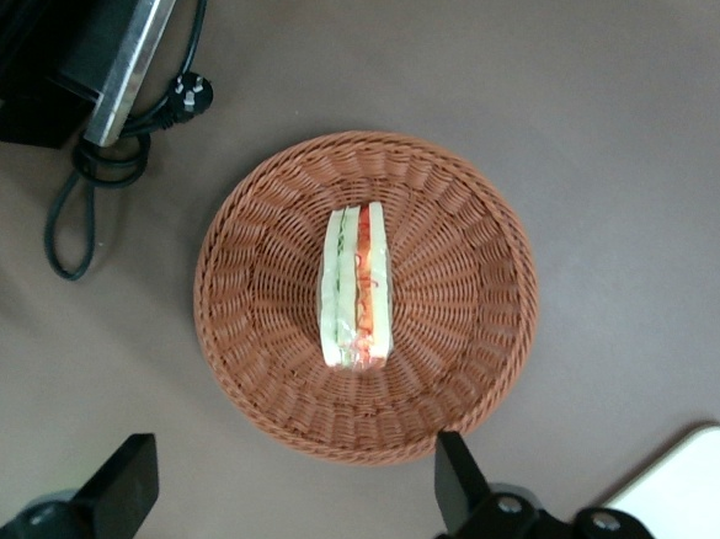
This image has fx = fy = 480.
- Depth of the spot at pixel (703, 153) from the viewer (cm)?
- 43.4cm.
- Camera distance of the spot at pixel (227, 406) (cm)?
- The depth is 48.3cm.
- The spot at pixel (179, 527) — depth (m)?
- 0.507m, roughly.
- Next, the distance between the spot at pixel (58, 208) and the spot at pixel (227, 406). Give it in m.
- I get 0.251m.
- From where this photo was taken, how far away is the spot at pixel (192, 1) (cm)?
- Roughly 42.1cm from the viewpoint.
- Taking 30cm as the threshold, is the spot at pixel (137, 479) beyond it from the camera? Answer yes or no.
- no
